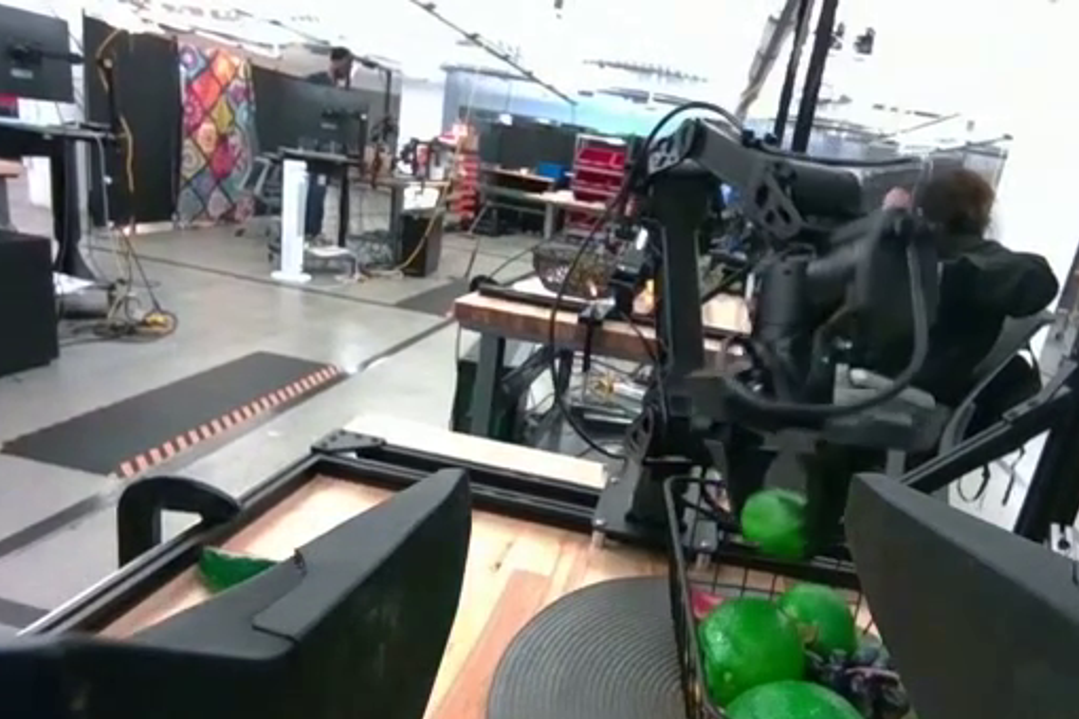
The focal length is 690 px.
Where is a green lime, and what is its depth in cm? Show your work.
Pixel: (750, 635)
Edge pixels: (704, 661), (795, 627)
Apparent size = sqrt((795 - 704)**2 + (661 - 627)**2) = 97 px
True size ~ 6.2 cm
Depth = focal length * true size / apparent size = 690 * 6.2 / 97 = 44.1 cm
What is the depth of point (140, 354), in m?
3.430
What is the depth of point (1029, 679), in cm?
6.8
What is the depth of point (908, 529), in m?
0.088
